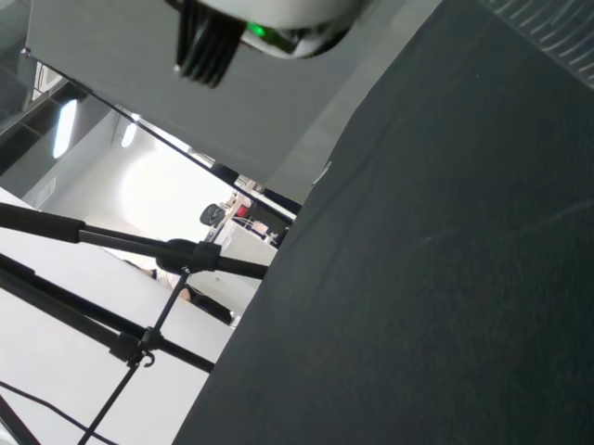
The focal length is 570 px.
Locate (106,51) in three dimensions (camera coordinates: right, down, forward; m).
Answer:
(-0.577, -0.516, 1.711)

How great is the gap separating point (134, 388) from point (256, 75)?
110.4 cm

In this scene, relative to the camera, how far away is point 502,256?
0.611 feet

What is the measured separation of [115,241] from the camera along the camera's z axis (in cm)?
71.9

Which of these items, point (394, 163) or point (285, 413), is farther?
point (394, 163)

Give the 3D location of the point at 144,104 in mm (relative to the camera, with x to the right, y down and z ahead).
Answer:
(-518, -400, 1905)

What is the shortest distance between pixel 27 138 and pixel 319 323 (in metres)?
5.684

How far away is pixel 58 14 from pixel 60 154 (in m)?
4.481

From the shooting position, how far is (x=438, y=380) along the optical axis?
0.576ft

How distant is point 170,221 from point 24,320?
3.979 meters

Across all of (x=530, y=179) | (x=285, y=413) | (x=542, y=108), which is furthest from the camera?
(x=285, y=413)

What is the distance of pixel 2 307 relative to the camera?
1.907 metres

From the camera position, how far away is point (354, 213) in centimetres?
42.6

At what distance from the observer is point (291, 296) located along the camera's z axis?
0.448 meters

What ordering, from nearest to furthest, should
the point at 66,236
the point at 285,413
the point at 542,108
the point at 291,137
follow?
the point at 542,108
the point at 285,413
the point at 66,236
the point at 291,137

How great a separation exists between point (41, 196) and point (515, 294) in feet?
19.689

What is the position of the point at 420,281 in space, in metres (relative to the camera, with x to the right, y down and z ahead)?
(0.050, 0.024, 0.234)

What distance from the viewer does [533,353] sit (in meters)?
0.143

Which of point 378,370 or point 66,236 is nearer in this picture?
point 378,370

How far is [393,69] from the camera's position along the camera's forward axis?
0.730m

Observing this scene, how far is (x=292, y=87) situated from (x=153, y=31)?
41.5 centimetres

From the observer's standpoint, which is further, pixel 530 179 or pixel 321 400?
pixel 321 400

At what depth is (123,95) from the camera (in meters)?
1.883
